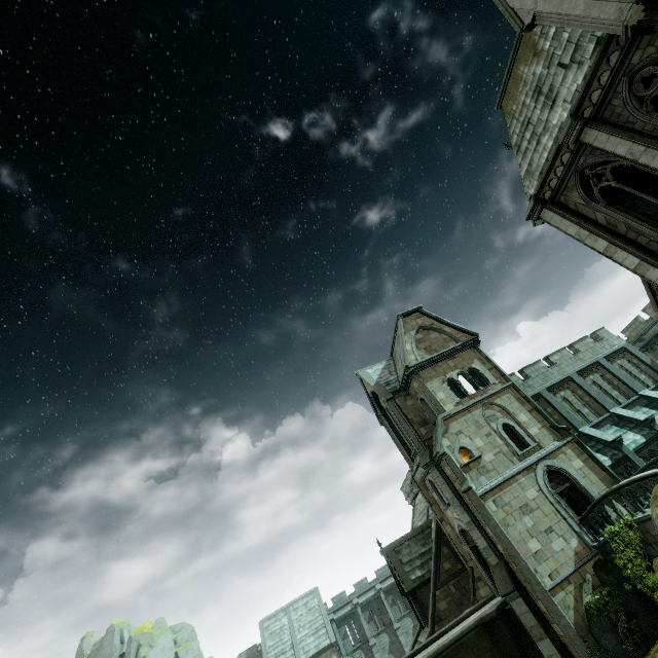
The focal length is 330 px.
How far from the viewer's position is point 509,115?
1770cm

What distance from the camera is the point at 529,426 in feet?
68.5

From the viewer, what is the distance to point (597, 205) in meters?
13.8

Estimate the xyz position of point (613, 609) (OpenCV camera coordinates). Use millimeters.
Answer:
(12293, 12115, 14227)

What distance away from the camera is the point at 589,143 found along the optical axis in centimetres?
1278

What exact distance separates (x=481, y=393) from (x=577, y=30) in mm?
18748

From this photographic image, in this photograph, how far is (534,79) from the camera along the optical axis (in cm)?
1552

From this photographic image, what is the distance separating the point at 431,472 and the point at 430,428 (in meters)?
3.15

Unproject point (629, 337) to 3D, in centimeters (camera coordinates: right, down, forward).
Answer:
(2879, 84, 3150)

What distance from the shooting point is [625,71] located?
11578 mm

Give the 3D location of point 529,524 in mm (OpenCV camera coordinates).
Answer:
(10491, 10223, 17172)

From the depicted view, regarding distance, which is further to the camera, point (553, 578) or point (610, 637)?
point (553, 578)

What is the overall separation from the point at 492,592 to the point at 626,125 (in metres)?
24.8

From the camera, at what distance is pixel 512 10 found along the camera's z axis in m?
12.9

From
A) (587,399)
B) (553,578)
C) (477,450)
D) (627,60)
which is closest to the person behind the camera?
(627,60)

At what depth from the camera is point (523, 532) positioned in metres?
17.0

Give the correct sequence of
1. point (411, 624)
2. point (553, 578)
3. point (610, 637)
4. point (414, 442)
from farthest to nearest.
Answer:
point (411, 624)
point (414, 442)
point (553, 578)
point (610, 637)

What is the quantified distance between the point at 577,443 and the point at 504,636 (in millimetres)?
10999

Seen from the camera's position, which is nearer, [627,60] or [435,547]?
[627,60]

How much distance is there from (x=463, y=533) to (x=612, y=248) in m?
18.4

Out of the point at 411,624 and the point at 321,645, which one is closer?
the point at 321,645

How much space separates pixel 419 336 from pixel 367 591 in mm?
41814

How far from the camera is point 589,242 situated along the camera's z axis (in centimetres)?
1392
